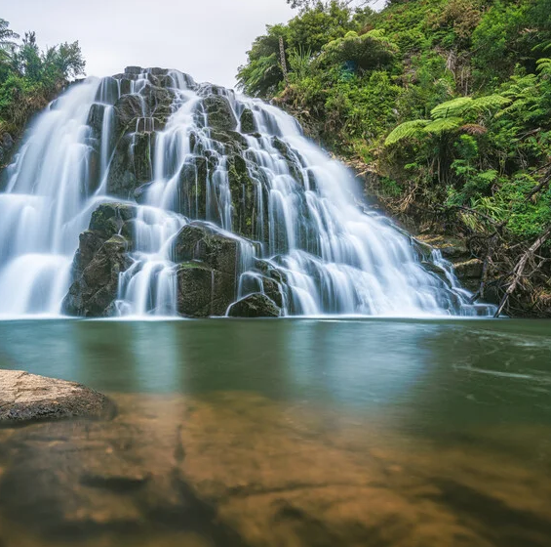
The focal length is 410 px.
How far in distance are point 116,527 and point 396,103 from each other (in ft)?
48.4

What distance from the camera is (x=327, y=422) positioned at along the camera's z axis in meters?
2.68

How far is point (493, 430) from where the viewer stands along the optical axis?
105 inches

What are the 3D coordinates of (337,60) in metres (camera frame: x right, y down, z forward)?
(2.48, -8.83, 16.23)

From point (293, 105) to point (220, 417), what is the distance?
15.7 metres

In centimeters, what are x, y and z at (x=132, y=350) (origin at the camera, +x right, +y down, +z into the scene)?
(-170, 86, 469)

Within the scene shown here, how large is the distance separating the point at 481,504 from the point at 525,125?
12.0 metres

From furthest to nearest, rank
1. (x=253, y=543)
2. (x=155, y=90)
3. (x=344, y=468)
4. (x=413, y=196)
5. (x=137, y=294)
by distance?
(x=155, y=90) → (x=413, y=196) → (x=137, y=294) → (x=344, y=468) → (x=253, y=543)

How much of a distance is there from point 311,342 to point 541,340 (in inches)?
115

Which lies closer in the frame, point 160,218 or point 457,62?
point 160,218

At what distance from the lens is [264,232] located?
10.1 m

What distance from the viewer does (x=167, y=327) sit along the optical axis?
6.49 meters

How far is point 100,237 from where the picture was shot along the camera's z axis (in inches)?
332

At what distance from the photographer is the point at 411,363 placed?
4458 mm

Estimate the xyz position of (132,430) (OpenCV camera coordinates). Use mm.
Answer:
(-837, 872, 2359)

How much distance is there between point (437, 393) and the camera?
3437mm

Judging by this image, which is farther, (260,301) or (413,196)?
(413,196)

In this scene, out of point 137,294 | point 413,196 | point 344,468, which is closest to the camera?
point 344,468

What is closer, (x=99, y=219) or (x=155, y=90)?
(x=99, y=219)

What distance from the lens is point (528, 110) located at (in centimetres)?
1116

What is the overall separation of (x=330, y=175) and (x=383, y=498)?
11899 millimetres

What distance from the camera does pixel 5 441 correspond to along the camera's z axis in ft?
6.78

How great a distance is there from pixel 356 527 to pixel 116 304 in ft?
23.7
